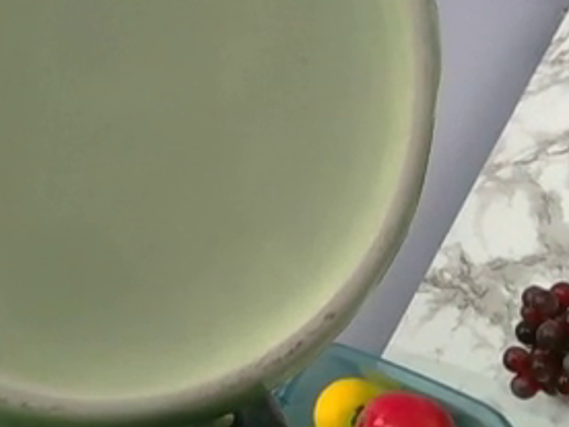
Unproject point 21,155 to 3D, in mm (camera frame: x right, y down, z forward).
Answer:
(-32, -7, 96)

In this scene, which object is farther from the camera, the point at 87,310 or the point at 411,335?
the point at 411,335

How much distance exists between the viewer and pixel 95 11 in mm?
98

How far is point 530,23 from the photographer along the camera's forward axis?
967 mm

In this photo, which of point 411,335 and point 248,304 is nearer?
point 248,304

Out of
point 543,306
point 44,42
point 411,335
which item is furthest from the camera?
point 411,335

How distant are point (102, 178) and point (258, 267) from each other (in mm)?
23

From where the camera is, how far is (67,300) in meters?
0.10

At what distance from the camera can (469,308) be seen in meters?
0.79

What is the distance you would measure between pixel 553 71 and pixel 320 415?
0.45m

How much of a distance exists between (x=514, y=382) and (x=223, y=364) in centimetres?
55.8

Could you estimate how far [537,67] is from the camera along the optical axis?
973 millimetres

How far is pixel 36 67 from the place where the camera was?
96mm

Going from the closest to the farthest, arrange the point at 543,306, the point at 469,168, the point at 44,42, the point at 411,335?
the point at 44,42 → the point at 543,306 → the point at 411,335 → the point at 469,168

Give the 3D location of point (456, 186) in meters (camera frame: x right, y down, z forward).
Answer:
(0.191, -0.028, 0.926)

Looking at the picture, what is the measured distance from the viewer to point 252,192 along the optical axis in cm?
10.5

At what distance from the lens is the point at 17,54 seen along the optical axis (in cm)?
9.5

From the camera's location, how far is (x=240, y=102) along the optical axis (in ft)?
0.34

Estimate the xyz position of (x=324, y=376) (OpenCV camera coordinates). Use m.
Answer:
(0.040, 0.166, 0.820)

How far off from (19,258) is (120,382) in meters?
0.02

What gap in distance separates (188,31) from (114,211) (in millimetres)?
24
